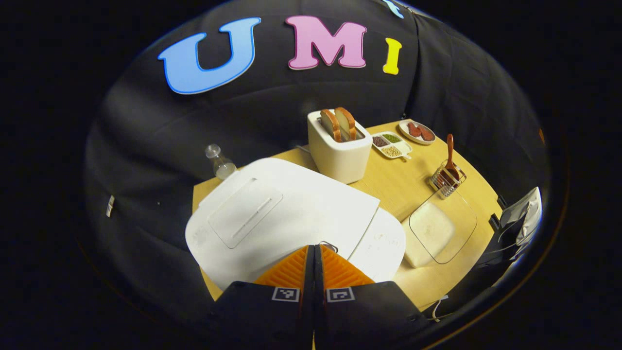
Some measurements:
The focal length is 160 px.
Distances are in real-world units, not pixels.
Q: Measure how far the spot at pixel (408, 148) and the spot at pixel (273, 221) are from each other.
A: About 25.6 in.
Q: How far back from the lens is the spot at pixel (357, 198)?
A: About 8.2 in.
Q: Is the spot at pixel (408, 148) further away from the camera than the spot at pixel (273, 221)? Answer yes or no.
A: Yes.
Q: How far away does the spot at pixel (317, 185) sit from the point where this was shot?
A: About 9.0 in.
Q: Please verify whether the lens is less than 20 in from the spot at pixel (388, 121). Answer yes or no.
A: No.
